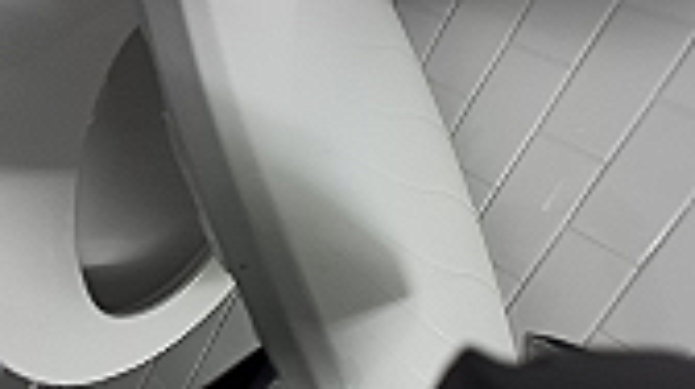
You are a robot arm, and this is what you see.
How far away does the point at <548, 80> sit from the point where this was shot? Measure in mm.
388 millimetres

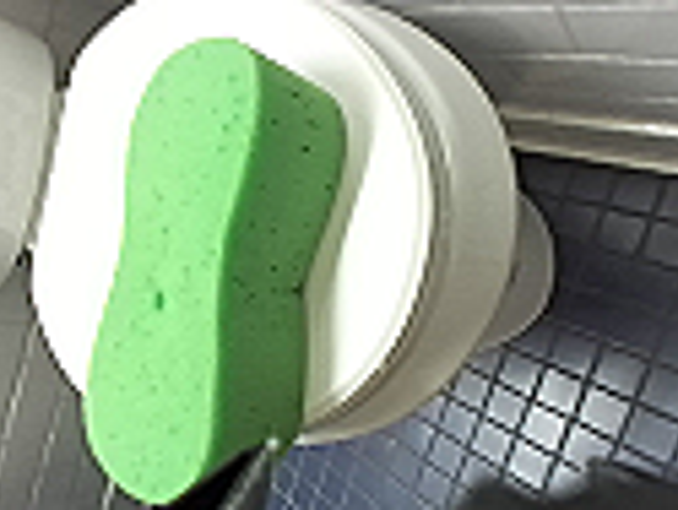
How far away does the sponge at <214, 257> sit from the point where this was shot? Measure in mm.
217 millimetres

